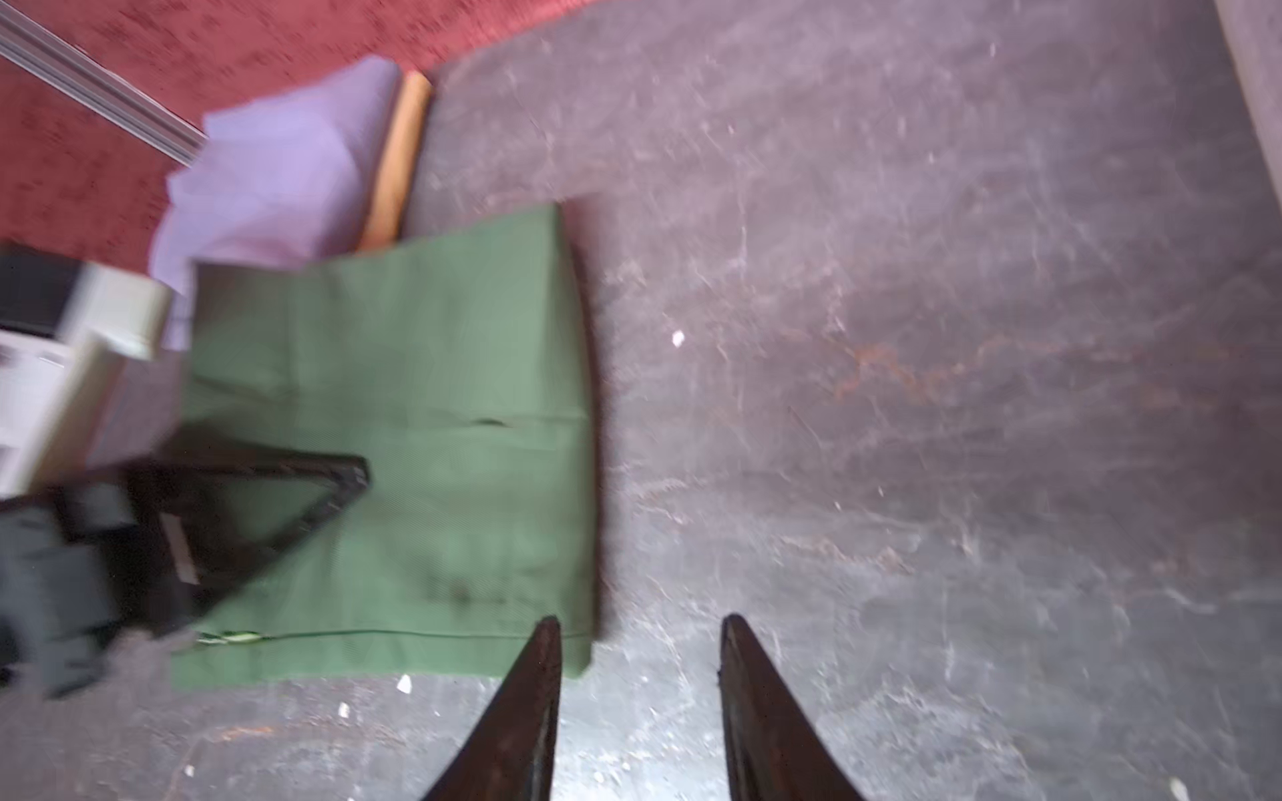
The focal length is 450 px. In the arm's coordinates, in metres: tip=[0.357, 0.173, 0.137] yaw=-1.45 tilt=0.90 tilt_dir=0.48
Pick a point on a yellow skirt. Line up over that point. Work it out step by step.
Yellow skirt: at (399, 159)
Spot straight below the gripper: (742, 604)
Gap right in the picture: about -0.250 m
Gap up in the picture: about 0.316 m
Picture right, in the arm's axes = (cos(yaw), sin(yaw)) = (cos(-1.45), sin(-1.45)) = (0.121, -0.993)
Picture up, in the arm's axes = (-sin(yaw), cos(yaw)) = (0.993, 0.121)
Move = gap right * picture right + gap up * picture up = -0.250 * (0.121, -0.993) + 0.316 * (0.993, 0.121) = (0.284, 0.286) m
Goal = tip + move = (0.357, 0.173) + (0.284, 0.286) = (0.641, 0.459) m
Length of the move = sqrt(0.284^2 + 0.286^2) = 0.403 m
Already lined up (within 0.02 m)? 0.403 >= 0.02, so no
